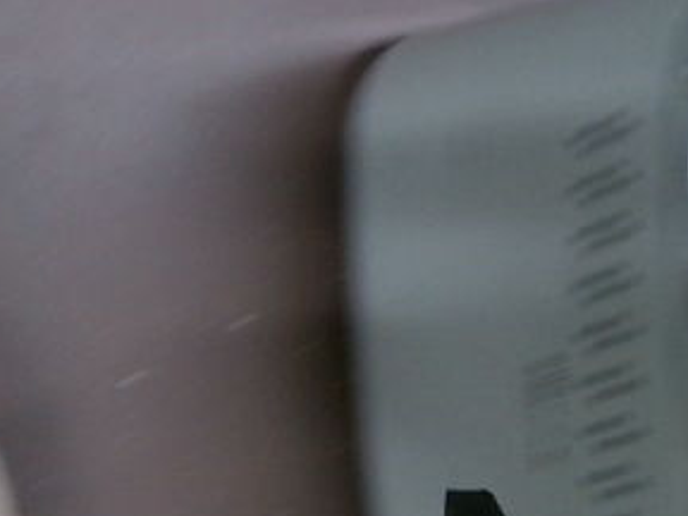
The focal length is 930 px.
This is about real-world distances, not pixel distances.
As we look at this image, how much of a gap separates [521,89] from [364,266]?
106 millimetres

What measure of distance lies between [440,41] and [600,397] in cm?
13.6

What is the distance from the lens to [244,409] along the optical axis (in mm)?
357

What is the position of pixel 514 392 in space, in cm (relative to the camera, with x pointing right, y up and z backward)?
(5.0, -4.0, -28.8)

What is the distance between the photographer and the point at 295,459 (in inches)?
14.57

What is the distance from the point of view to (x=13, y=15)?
11.83 inches

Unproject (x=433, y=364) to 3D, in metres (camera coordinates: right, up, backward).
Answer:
(0.029, -0.035, -0.324)

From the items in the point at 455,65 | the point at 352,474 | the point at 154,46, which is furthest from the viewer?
the point at 352,474

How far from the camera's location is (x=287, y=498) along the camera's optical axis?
1.213 feet

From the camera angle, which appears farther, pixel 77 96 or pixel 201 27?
pixel 201 27

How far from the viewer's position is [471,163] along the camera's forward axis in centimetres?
29.4

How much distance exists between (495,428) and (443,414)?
27mm

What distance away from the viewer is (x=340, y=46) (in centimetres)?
36.8

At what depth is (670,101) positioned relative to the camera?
23.2 cm

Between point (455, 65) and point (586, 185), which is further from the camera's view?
point (455, 65)

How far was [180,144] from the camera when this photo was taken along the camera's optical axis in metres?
0.336

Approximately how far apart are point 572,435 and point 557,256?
5.0 cm

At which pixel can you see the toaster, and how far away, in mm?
[615,361], 254 mm
